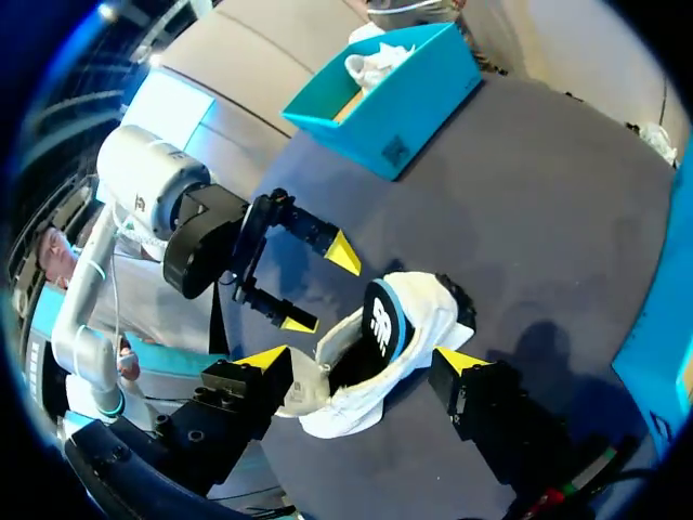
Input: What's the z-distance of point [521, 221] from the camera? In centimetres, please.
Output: 22.1 cm
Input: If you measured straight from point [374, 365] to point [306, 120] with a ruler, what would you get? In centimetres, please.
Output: 38.7 cm
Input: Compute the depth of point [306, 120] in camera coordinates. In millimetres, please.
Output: 331 mm
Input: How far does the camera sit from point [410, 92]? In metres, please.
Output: 0.257 m
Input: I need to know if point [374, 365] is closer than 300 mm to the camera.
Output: yep
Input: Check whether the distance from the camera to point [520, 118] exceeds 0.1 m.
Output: yep
